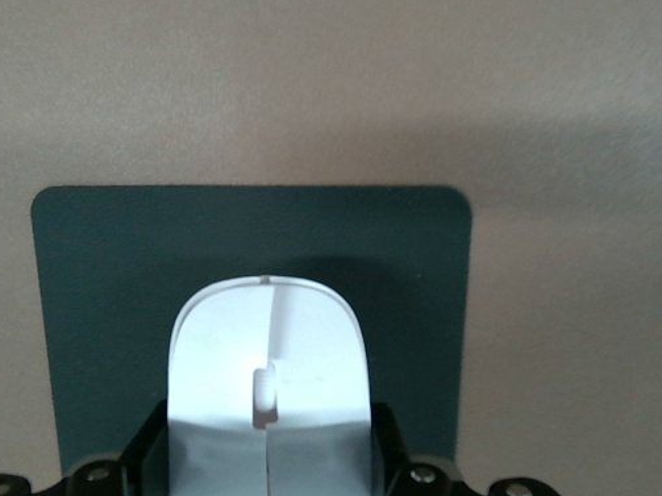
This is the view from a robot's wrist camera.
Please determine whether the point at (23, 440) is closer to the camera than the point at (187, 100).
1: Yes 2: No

2

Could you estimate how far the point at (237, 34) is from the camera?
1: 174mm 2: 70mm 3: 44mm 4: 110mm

1

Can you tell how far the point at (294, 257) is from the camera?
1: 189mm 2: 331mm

1

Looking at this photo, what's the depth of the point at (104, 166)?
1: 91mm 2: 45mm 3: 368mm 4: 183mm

4

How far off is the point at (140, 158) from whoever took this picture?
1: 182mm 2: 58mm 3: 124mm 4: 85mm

1

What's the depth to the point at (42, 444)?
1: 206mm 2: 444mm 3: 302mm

1

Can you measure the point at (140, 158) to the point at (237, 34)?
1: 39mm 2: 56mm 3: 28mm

2

